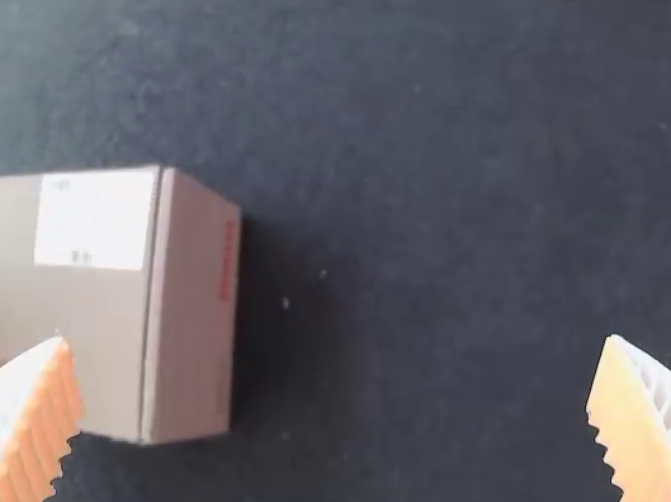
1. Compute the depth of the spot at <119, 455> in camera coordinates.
15.3 inches.
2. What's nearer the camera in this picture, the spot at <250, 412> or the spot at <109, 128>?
The spot at <250, 412>.
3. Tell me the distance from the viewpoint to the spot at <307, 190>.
15.3 inches.
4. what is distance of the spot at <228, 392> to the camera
14.8 inches.
